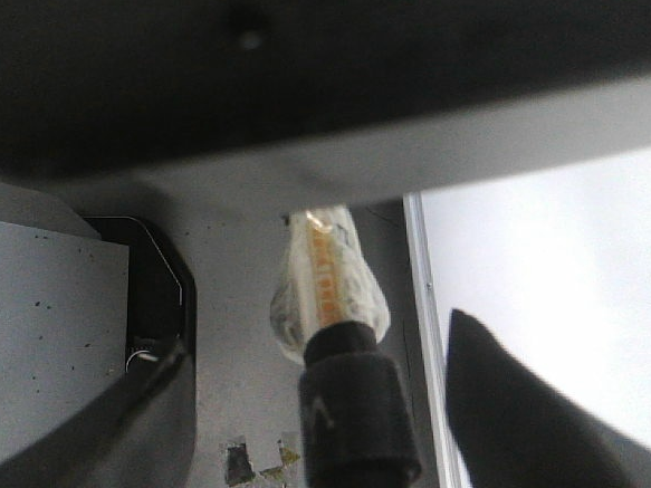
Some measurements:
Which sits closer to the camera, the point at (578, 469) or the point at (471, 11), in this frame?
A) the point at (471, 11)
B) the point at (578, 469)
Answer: B
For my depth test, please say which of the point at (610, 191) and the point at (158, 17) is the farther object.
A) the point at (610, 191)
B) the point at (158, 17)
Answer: A
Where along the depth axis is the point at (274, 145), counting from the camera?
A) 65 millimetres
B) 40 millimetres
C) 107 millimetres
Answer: C
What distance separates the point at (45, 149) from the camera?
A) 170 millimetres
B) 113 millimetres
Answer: B
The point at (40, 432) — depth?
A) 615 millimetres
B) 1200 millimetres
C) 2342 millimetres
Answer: A
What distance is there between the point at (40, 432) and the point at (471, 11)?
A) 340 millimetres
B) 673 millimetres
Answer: B
